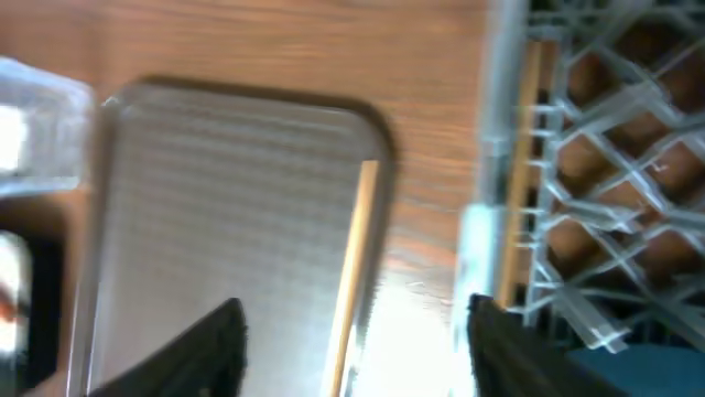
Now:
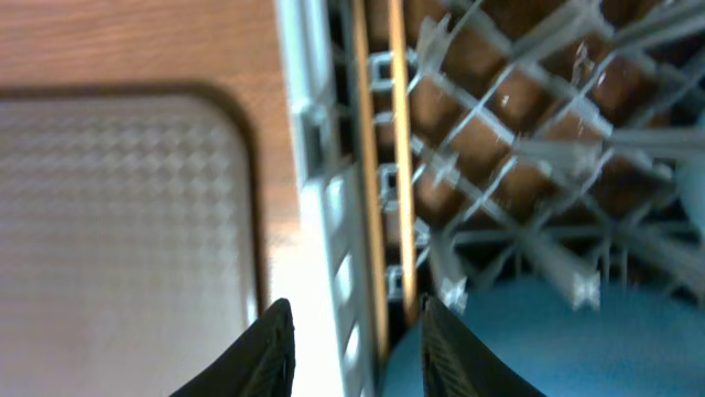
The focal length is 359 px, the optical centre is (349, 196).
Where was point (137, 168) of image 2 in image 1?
[283, 163]
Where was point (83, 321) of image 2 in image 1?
[199, 287]
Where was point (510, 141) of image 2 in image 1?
[663, 209]
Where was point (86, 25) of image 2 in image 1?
[274, 38]
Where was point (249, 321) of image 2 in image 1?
[350, 324]
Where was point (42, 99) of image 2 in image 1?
[221, 92]
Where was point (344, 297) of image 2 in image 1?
hidden
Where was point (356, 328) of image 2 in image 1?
hidden
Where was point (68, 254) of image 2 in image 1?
[204, 225]
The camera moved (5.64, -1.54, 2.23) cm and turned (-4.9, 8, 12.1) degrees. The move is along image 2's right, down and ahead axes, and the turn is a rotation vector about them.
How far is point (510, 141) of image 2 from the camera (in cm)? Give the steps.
Match in image 1: (663, 209)
Lens distortion: small
Without the rotation = (663, 209) rotated by (4.9, -8, -12.1) degrees = (579, 124)
Parallax in x = 579 − 510 = 69 px
Pixels from centre = 579 − 349 = 230 px
Depth = (focal length × move right − pixels from centre × move ahead) / parallax = (359 × 5.64 − 230 × 2.23) / 69 = (2024.76 − 512.9) / 69 = 1511.86 / 69 = 21.9 cm
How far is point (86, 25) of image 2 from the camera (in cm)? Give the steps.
Match in image 1: (274, 38)
Lens distortion: small
Without the rotation = (274, 38) rotated by (4.9, -8, -12.1) degrees = (177, 18)
Parallax in x = 177 − 86 = 91 px
Pixels from centre = 177 − 349 = -172 px
Depth = (focal length × move right − pixels from centre × move ahead) / parallax = (359 × 5.64 − (-172) × 2.23) / 91 = (2024.76 − (-383.56)) / 91 = 2408.32 / 91 = 26.5 cm
